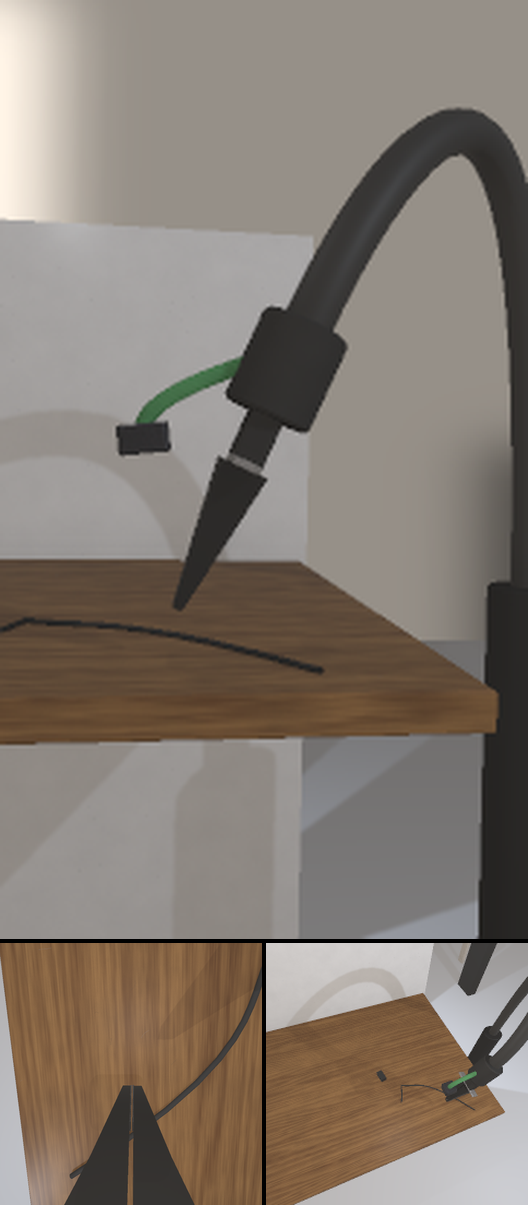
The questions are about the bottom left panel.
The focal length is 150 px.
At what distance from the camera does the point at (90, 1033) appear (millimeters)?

approx. 149 millimeters

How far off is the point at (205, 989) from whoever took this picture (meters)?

approx. 0.146 meters

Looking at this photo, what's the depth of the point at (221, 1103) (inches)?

approx. 6.3 inches

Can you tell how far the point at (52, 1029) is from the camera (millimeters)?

approx. 149 millimeters

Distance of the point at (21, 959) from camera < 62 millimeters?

no

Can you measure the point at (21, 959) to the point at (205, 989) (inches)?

approx. 6.9 inches

